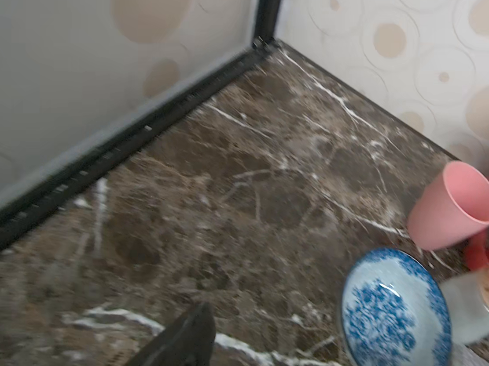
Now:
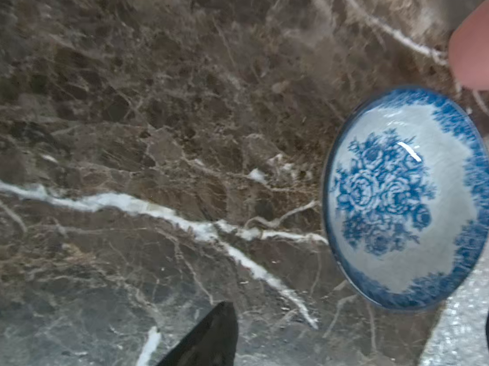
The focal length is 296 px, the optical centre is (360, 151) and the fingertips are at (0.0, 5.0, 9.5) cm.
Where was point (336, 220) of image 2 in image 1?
[349, 342]
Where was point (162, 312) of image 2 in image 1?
out of view
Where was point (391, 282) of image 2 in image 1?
out of view
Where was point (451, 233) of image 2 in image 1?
[429, 346]
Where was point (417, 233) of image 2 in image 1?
[408, 354]
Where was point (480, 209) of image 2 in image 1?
[443, 324]
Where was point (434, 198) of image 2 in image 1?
[414, 326]
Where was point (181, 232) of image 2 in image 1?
[252, 360]
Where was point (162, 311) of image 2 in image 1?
out of view
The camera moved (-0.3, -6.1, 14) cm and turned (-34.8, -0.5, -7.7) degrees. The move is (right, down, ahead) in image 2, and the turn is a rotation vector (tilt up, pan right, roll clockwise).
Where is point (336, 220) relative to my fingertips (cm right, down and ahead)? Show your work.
Match in image 1: (349, 342)
Lens distortion: small, but non-square pixels can throw off triangulation
Depth ≈ 18.1 cm
Right of the camera ≈ -1.4 cm
Down from the camera ≈ 4.0 cm
Offset = (right, down, depth) - fingertips = (-1.4, 4.0, 18.1) - (0.0, 5.0, 9.5) = (-1.4, -1.0, 8.6) cm
Between the fingers? no
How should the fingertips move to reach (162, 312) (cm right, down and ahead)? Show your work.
Match in image 1: out of view, so can't triangulate
Depth ≈ 15.6 cm
Right of the camera ≈ -10.4 cm
Down from the camera ≈ 8.0 cm
Offset = (right, down, depth) - fingertips = (-10.4, 8.0, 15.6) - (0.0, 5.0, 9.5) = (-10.4, 3.0, 6.1) cm
Between the fingers? no
